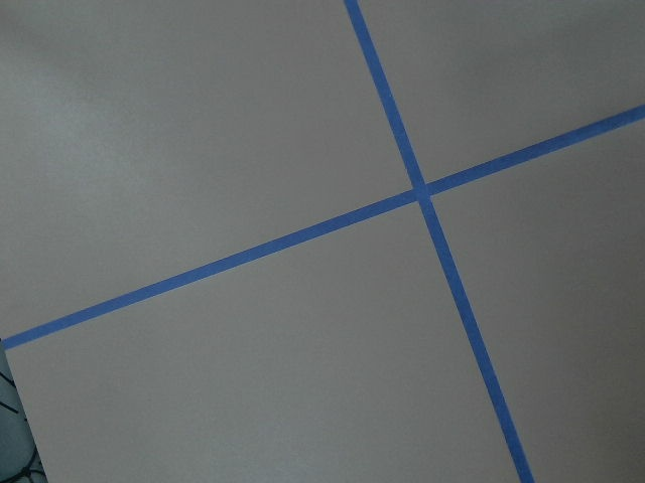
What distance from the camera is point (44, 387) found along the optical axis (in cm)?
42.3

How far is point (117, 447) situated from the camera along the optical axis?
0.41 metres

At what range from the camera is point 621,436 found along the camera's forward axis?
1.165 feet

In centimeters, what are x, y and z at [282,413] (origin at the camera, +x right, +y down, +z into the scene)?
(-3.4, 14.2, 39.3)

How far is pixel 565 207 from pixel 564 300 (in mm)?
71

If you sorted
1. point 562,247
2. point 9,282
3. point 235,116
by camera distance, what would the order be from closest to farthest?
point 562,247 → point 235,116 → point 9,282

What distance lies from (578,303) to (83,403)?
16.76 inches

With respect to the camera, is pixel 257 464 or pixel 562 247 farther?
pixel 257 464

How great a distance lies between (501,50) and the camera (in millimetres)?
361

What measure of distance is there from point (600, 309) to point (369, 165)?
208 mm

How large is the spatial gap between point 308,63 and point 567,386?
327 mm

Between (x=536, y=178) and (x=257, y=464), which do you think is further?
(x=257, y=464)

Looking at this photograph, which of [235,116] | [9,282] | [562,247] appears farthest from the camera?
[9,282]

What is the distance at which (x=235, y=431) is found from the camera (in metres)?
0.40

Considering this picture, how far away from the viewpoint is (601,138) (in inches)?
13.89

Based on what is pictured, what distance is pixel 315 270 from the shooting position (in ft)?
1.27

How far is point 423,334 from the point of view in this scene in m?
0.38

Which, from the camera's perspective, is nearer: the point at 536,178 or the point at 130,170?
the point at 536,178

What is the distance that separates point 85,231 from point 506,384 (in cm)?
37.7

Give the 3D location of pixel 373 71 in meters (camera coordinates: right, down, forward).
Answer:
(0.040, -0.138, 0.376)

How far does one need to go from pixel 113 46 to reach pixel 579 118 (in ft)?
1.27

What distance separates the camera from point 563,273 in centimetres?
35.9

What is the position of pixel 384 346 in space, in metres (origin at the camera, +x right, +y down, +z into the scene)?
(0.050, 0.083, 0.380)
